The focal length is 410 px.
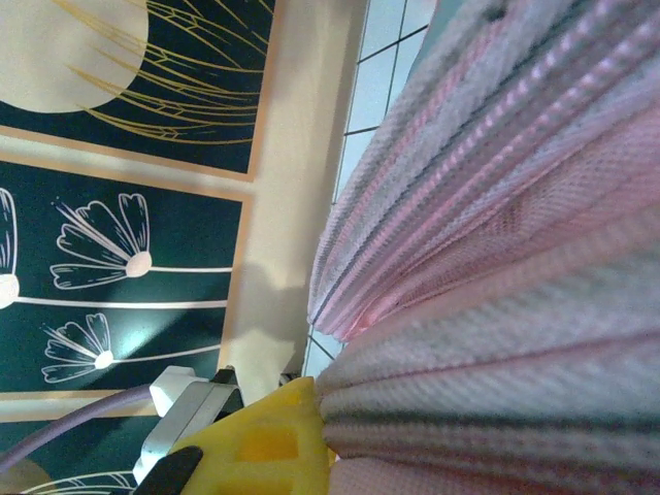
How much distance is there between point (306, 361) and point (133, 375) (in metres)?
0.26

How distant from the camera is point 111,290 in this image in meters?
0.57

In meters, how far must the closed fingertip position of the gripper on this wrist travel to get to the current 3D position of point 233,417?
0.03

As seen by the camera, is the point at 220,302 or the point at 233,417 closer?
the point at 233,417

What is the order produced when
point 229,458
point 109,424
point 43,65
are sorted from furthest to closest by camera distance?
1. point 109,424
2. point 43,65
3. point 229,458

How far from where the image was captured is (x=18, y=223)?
0.52 meters

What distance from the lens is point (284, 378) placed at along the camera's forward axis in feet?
2.28

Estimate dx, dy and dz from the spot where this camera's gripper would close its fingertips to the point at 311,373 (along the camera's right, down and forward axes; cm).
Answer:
(-2.8, 14.2, 49.6)

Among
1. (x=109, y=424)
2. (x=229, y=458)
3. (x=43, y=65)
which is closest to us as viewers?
(x=229, y=458)

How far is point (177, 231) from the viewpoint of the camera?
0.60 metres

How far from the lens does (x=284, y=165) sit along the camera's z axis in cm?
64.2

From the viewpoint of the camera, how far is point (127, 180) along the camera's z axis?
1.834 feet

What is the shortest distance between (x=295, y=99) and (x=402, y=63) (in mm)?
216

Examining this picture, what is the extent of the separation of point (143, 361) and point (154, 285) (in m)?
0.12

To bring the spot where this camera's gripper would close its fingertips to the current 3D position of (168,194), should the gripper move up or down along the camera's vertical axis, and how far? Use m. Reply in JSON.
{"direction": "up", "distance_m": 0.117}

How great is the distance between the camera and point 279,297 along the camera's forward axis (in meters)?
0.68

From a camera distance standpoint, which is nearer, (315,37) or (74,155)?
(74,155)

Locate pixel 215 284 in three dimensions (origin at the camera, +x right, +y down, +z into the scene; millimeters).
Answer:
(-178, 50, 632)

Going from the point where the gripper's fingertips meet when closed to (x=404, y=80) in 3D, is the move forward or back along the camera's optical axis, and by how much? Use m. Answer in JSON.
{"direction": "forward", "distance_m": 0.365}

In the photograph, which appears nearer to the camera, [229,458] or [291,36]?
[229,458]

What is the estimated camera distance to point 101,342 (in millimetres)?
578

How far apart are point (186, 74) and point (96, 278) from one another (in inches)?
12.25

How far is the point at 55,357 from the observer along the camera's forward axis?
0.56 meters

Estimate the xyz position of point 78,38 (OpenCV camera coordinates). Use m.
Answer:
(-0.318, -0.270, 0.511)

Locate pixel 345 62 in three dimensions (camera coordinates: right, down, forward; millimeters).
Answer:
(26, -299, 640)

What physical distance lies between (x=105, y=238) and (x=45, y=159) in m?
0.12

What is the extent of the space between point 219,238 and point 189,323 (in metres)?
0.14
